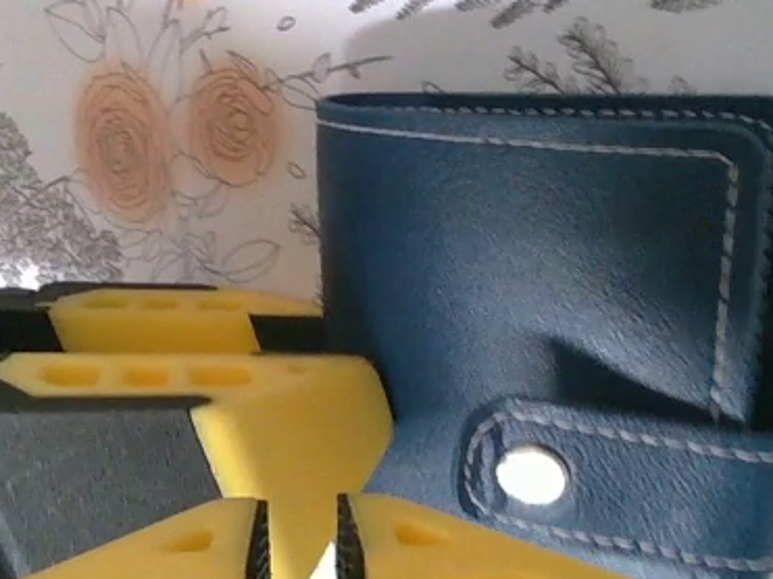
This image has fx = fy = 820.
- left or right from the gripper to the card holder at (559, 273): right
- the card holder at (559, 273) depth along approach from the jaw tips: 3.4 centimetres
